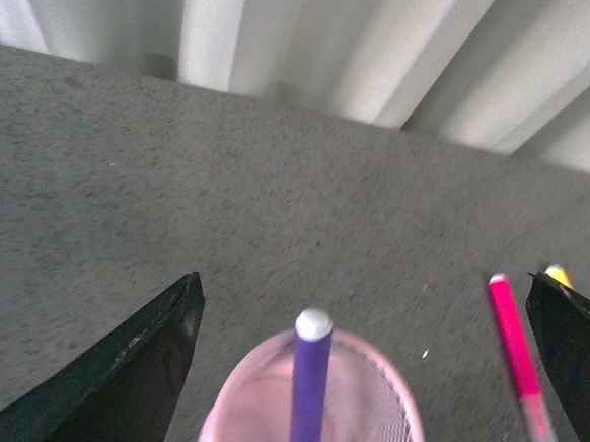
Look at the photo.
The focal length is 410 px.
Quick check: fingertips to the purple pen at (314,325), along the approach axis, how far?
approximately 3.6 cm

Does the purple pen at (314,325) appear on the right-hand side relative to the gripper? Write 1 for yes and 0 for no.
0

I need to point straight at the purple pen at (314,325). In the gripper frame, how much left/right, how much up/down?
left 1.3 cm, down 5.1 cm

